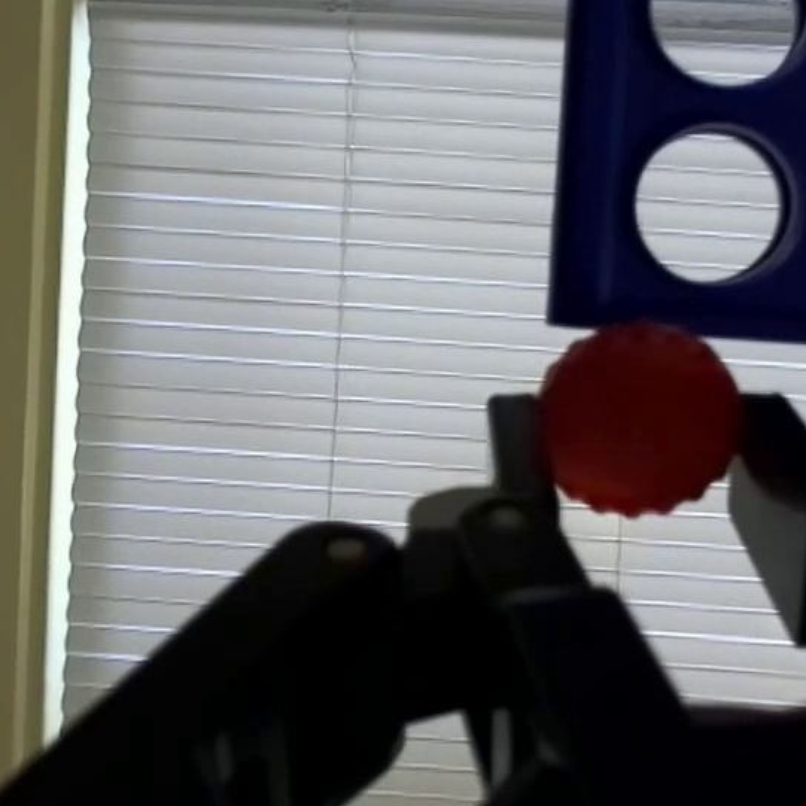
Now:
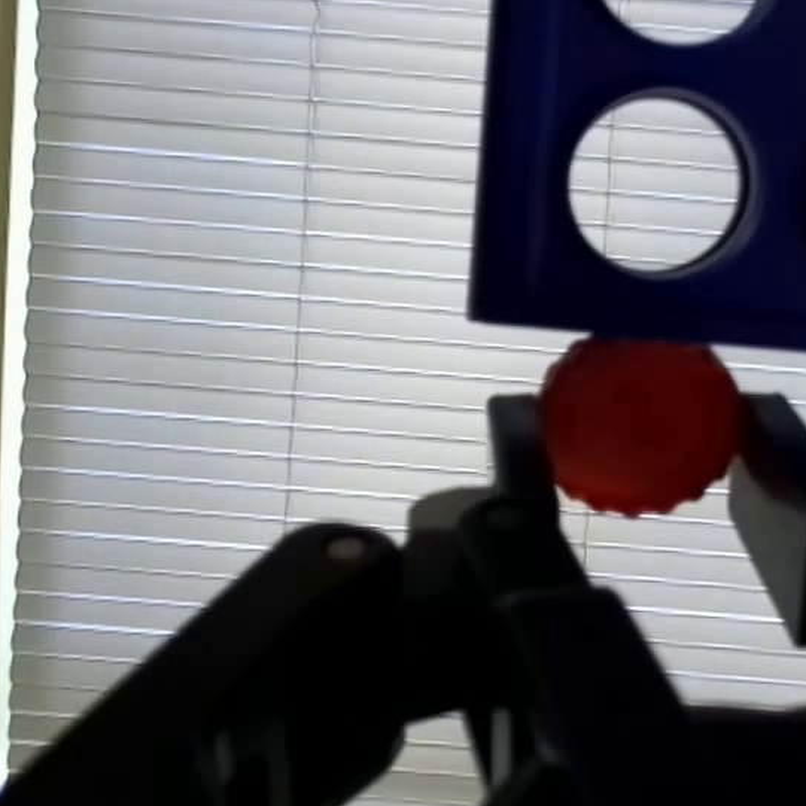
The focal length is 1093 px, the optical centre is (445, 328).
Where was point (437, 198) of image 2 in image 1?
[469, 238]
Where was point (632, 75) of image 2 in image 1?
[687, 112]
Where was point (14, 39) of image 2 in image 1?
[67, 95]
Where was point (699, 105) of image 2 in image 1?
[744, 137]
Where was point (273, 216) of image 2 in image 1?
[313, 258]
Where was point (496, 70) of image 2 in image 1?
[571, 110]
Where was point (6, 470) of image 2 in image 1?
[58, 505]
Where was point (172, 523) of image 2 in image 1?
[217, 557]
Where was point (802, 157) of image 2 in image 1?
out of view
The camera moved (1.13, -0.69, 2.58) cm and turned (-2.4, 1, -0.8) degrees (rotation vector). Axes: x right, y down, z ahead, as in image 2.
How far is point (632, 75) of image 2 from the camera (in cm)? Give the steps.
In image 1: (687, 112)
Lens distortion: small
Without the rotation = (687, 112) rotated by (2.4, -1, 0.8) degrees = (673, 68)
Parallax in x = 673 - 632 = 41 px
Pixels from centre = 673 - 445 = 228 px
Depth = (focal length · move right - pixels from centre · move ahead) / parallax = (1093 · 1.13 - 228 · 2.58) / 41 = (1235.09 - 588.24) / 41 = 646.85 / 41 = 15.8 cm
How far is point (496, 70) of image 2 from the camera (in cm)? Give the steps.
In image 1: (571, 110)
Lens distortion: small
Without the rotation = (571, 110) rotated by (2.4, -1, 0.8) degrees = (556, 64)
Parallax in x = 556 - 496 = 60 px
Pixels from centre = 556 - 445 = 111 px
Depth = (focal length · move right - pixels from centre · move ahead) / parallax = (1093 · 1.13 - 111 · 2.58) / 60 = (1235.09 - 286.38) / 60 = 948.71 / 60 = 15.8 cm
